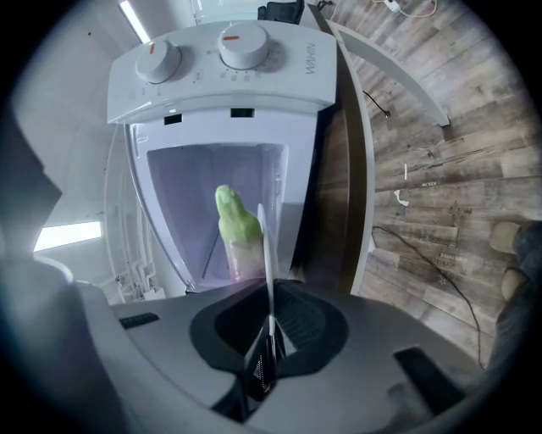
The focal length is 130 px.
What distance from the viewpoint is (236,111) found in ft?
0.35

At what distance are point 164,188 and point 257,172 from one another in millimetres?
293

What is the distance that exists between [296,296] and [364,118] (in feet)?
0.60

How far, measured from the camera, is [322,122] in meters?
0.14

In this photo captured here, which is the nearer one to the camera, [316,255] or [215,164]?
[316,255]

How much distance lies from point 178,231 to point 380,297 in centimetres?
115.4

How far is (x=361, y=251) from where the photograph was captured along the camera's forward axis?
0.12 metres

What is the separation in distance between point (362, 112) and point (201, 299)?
217 millimetres

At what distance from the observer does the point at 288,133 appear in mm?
123

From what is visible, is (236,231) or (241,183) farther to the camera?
(241,183)

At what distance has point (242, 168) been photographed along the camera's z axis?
0.39m

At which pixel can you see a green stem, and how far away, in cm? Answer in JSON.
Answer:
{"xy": [235, 218], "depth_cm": 10.4}

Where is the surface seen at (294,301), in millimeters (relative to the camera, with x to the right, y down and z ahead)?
(15, 59, 77)

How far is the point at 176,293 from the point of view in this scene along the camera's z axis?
2.17 metres

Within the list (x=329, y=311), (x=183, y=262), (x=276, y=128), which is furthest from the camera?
(x=183, y=262)

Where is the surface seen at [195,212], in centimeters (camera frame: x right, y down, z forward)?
(-18.1, -0.6, 27.4)

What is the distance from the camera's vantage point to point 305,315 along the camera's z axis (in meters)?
0.07

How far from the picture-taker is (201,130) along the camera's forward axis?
0.362ft
